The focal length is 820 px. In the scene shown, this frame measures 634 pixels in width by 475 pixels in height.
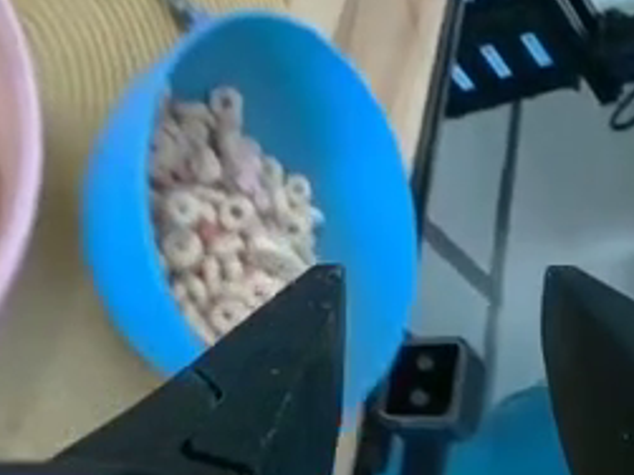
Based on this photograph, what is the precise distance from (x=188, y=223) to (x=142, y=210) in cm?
4.8

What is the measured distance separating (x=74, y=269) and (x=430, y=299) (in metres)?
1.91

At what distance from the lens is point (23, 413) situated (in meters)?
0.29

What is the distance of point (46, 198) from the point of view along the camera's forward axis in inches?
12.21

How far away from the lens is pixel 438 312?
220.1cm

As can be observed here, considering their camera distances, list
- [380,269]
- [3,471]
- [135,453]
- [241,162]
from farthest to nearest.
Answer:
1. [380,269]
2. [241,162]
3. [135,453]
4. [3,471]

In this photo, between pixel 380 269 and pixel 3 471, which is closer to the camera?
pixel 3 471

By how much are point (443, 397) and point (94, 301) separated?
186 millimetres

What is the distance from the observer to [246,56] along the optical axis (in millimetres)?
332

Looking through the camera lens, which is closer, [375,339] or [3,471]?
[3,471]

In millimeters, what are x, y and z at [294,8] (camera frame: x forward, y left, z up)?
(449, 12, 128)

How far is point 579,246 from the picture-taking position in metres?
3.04

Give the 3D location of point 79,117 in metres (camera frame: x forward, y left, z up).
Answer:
(0.328, 0.093, 0.048)

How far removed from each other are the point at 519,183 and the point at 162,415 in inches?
108.40

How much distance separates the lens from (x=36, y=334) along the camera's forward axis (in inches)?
11.78

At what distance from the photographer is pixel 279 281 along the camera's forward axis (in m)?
0.34

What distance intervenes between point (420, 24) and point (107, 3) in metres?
0.27

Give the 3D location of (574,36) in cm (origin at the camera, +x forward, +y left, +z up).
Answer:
(75.7, -24.8, 19.3)

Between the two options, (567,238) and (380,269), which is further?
(567,238)

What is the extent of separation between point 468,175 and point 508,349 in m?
0.54

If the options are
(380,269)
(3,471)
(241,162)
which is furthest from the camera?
(380,269)

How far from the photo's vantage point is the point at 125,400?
324 millimetres

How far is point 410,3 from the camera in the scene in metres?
0.55
